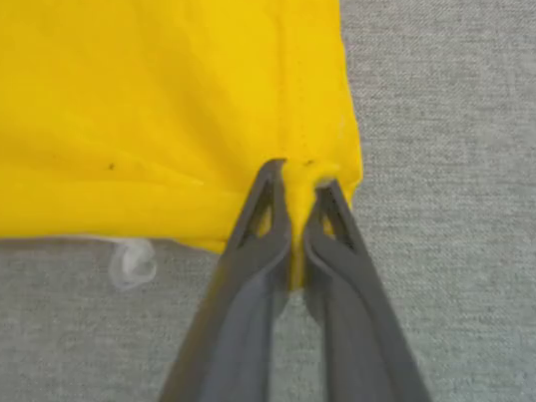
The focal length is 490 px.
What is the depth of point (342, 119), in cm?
12.8
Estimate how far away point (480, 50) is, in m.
0.143
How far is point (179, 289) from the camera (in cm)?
12.4
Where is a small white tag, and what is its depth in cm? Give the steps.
Position in the image: (132, 263)
Opposite edges: (127, 239), (127, 289)
Span in pixels = 289 − 239 = 50 px
Physical span ≈ 1.3 cm
Distance = focal length × physical span / span in pixels = 490 × 1.3 / 50 = 12.7 cm
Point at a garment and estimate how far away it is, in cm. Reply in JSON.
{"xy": [36, 20], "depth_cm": 14.6}
